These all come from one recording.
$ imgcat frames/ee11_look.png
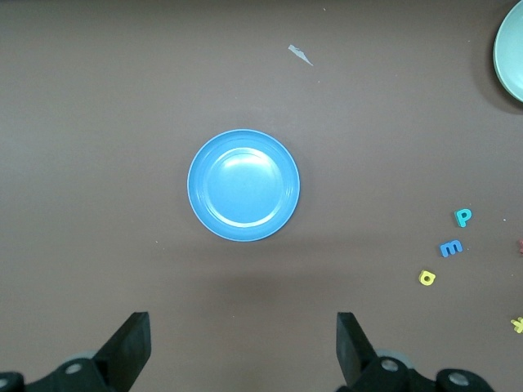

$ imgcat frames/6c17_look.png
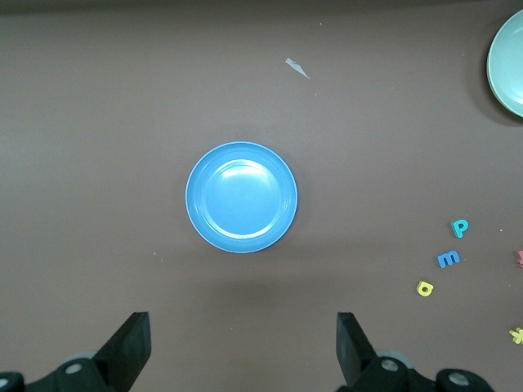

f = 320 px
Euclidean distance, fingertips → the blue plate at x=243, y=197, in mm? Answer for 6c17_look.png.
419
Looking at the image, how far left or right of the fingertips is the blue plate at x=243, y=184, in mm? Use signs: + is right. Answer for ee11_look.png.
-27
